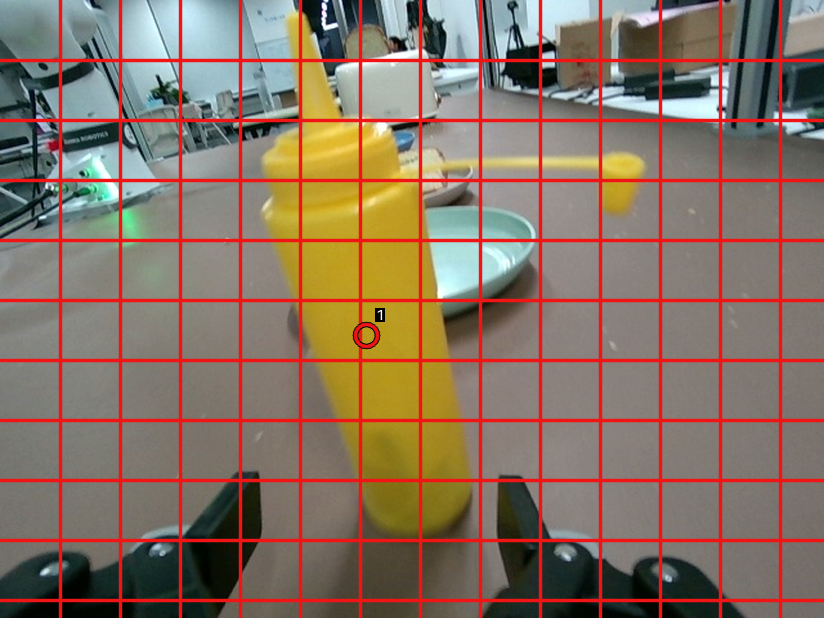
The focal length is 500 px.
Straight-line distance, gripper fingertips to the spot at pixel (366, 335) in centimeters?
about 5.6 cm
